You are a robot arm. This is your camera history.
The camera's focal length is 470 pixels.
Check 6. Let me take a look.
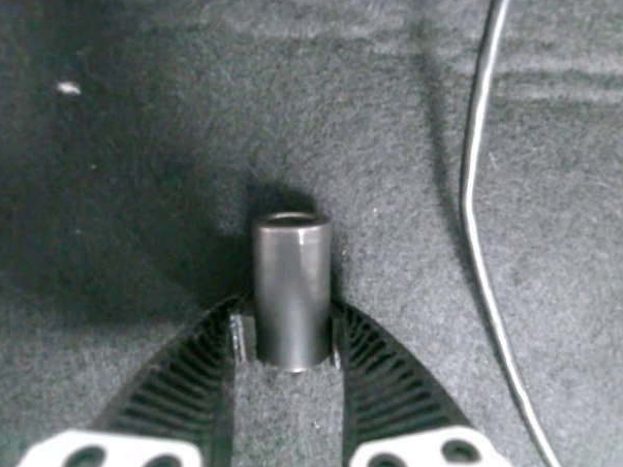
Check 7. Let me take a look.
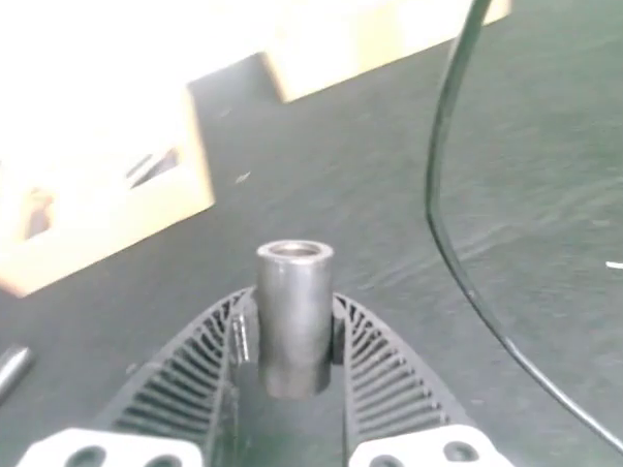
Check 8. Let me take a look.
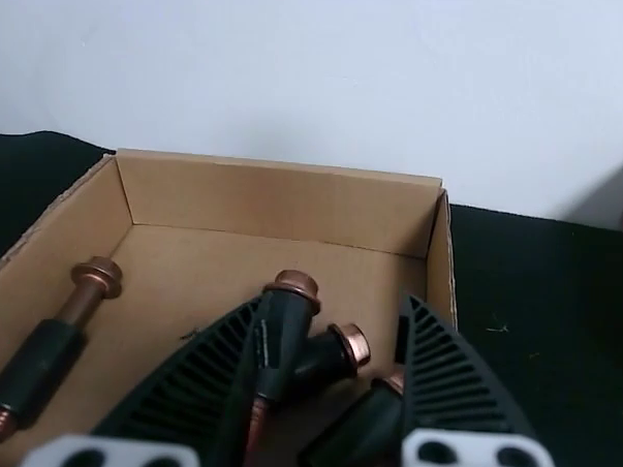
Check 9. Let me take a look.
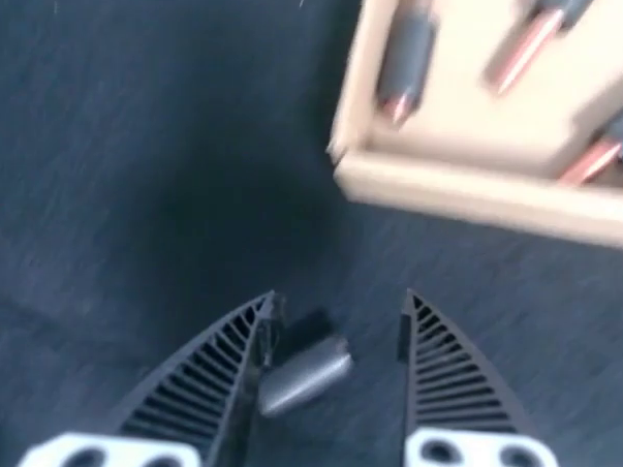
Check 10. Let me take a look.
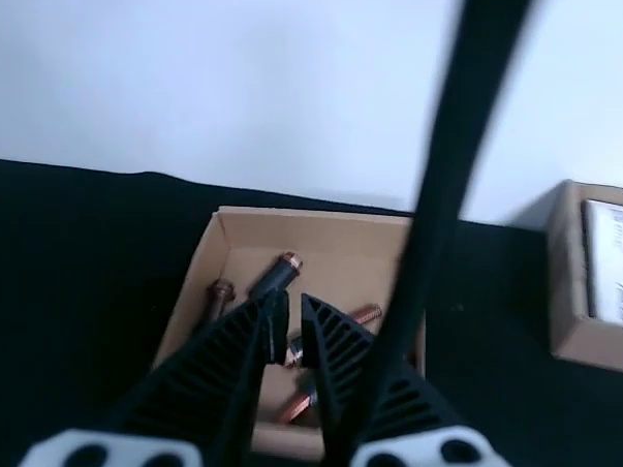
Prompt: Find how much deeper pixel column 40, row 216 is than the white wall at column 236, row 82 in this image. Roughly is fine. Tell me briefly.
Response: 10 cm, approximately.

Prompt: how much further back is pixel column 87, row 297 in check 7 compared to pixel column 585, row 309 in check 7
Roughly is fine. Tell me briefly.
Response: Around 12 cm deeper.

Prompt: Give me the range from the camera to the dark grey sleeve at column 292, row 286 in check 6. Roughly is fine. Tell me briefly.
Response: It's roughly 11 cm from the lens.

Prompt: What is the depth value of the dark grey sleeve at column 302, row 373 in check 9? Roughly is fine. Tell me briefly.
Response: 21 cm, roughly.

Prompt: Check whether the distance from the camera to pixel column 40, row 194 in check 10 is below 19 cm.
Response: Nope

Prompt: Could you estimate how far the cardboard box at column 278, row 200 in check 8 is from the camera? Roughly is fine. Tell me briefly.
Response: It's 21 cm away.

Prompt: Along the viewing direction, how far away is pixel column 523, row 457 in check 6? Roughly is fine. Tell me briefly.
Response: Pixel column 523, row 457 in check 6 sits about 14 cm away.

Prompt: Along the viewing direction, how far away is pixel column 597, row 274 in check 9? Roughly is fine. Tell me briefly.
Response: The camera is 19 cm from pixel column 597, row 274 in check 9.

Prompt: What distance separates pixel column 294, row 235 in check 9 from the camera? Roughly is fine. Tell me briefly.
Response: It's roughly 22 cm from the lens.

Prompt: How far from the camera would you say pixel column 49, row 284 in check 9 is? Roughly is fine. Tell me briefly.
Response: Maybe 25 cm.

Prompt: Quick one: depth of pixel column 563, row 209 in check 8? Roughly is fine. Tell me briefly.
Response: Roughly 25 cm.

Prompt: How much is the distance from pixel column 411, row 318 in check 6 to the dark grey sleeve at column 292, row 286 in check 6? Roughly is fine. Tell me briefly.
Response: Around 4 cm, point to point.

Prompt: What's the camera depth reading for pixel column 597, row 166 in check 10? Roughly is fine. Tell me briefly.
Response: Roughly 32 cm.

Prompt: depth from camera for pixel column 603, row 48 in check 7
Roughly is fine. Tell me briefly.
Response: Approximately 32 cm.

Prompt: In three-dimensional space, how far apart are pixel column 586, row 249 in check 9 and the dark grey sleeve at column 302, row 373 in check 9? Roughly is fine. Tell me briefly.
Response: About 13 cm.

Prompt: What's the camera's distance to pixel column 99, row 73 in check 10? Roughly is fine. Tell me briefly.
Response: It's roughly 35 cm from the lens.

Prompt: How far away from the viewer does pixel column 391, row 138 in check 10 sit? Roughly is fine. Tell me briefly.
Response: Roughly 34 cm.

